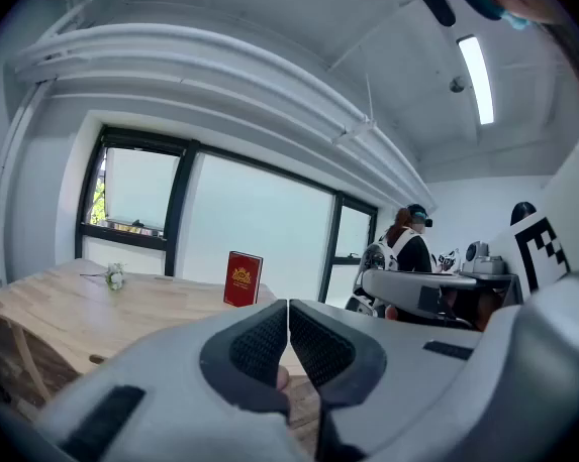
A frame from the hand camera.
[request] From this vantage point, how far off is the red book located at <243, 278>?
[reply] approximately 0.704 m
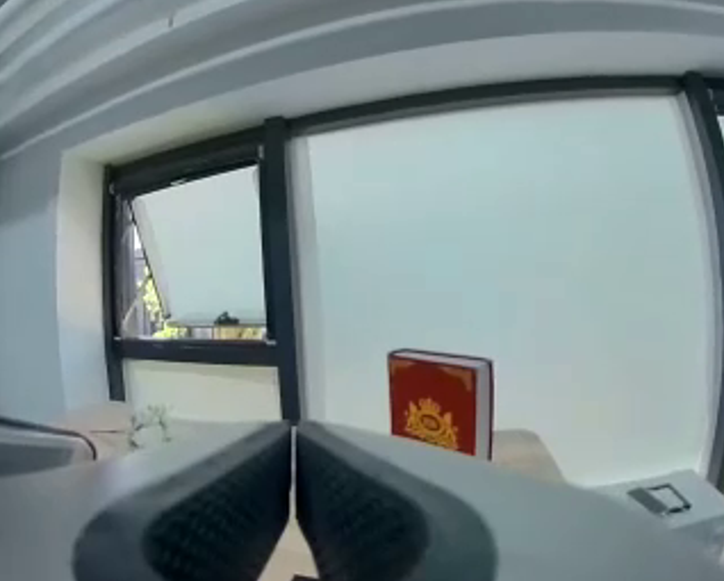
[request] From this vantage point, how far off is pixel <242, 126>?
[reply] approximately 1.195 m
